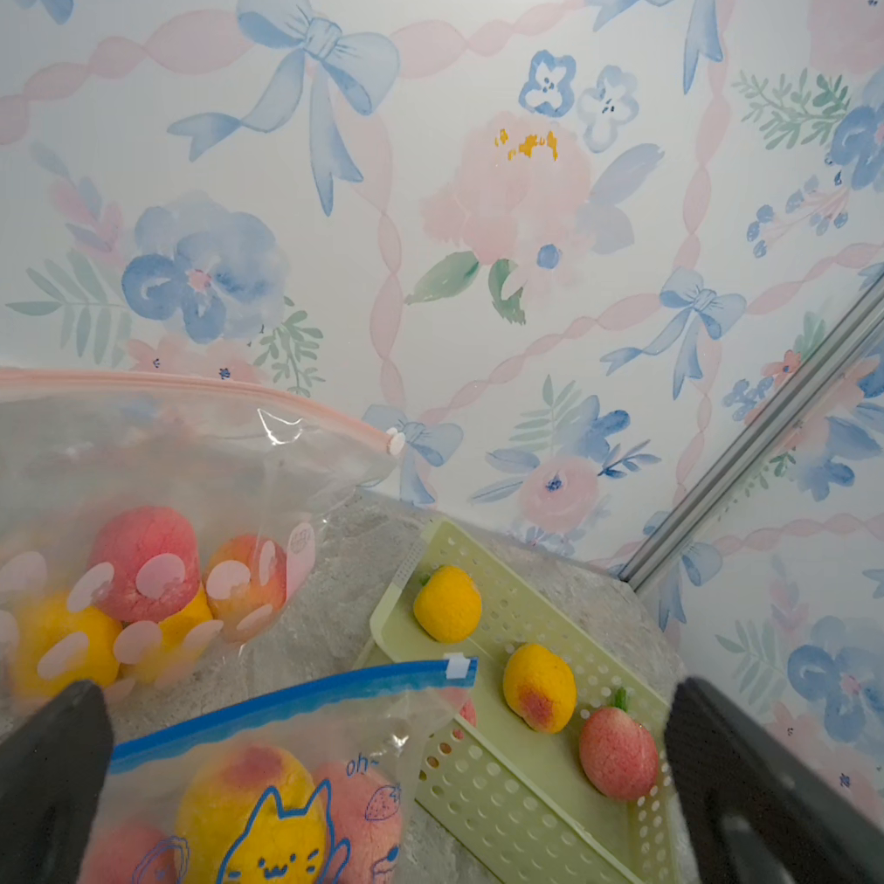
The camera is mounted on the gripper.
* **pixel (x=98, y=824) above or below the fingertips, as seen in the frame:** Below
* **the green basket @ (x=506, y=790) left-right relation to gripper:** Right
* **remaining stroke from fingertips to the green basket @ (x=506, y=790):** 0.162m
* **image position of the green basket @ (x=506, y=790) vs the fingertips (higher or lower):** Lower
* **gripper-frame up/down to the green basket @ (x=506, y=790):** 0.313m down
